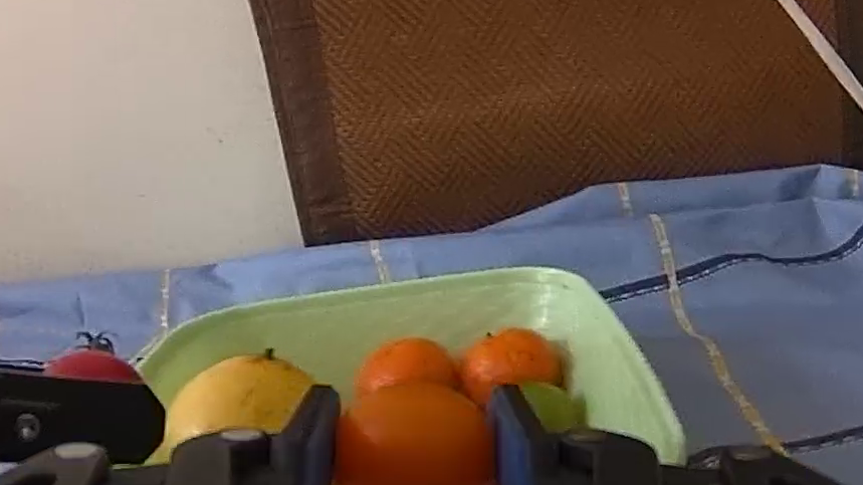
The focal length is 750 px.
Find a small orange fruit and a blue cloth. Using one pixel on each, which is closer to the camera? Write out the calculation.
Small orange fruit: pixel (406, 358), depth: about 28.4 cm
Blue cloth: pixel (808, 312), depth: about 32.8 cm
Depths: 28.4 < 32.8
Closer to the camera: small orange fruit
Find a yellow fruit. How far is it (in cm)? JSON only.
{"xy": [255, 390], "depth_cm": 22.5}
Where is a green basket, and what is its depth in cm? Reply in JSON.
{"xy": [322, 331], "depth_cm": 32.2}
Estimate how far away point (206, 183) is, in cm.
50.2
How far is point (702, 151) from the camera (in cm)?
43.9
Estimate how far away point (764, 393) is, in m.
0.27
